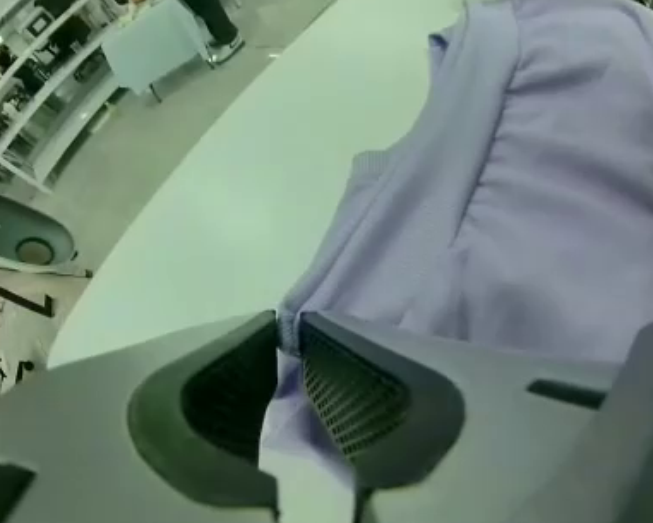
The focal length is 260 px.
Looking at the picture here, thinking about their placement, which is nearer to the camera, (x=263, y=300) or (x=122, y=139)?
(x=263, y=300)

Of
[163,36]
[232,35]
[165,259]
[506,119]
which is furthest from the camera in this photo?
[232,35]

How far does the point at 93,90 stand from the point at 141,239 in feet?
10.598

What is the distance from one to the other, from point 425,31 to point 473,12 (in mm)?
62

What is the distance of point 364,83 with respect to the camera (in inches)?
7.06

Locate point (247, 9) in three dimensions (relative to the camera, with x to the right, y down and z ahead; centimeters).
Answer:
(-75.1, -253.9, 173.6)

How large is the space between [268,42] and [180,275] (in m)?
2.175

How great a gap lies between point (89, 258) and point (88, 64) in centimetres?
279.1

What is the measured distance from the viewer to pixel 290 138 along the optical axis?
180mm

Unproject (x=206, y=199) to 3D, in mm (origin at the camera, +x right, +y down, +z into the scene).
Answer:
(-94, -46, 185)

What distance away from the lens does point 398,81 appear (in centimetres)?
17.3

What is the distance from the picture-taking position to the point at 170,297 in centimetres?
17.0

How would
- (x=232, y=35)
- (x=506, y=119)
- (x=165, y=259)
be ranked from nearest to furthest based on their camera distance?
1. (x=506, y=119)
2. (x=165, y=259)
3. (x=232, y=35)

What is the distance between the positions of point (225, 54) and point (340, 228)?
2.254 metres

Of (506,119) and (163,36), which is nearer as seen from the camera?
(506,119)

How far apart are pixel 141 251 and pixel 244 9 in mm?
3067

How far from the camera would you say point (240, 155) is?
18.9 cm

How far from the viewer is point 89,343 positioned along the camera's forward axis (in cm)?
17.6

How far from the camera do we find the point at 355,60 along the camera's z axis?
189 millimetres

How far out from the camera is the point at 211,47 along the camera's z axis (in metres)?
1.544

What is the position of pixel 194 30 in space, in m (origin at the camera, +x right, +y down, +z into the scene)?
(-0.879, -1.532, 1.136)

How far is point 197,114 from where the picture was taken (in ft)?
4.645
